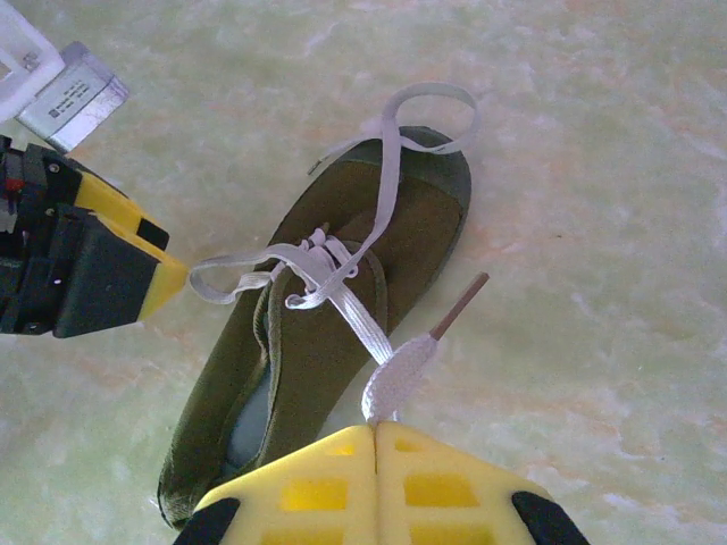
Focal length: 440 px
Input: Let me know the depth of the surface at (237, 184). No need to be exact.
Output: Approximately 33 cm.
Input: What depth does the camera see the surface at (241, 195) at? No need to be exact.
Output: Approximately 33 cm.
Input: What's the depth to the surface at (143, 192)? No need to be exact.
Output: Approximately 34 cm.
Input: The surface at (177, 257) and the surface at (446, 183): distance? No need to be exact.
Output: Approximately 20 cm.
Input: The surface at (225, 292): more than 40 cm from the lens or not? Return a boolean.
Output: False
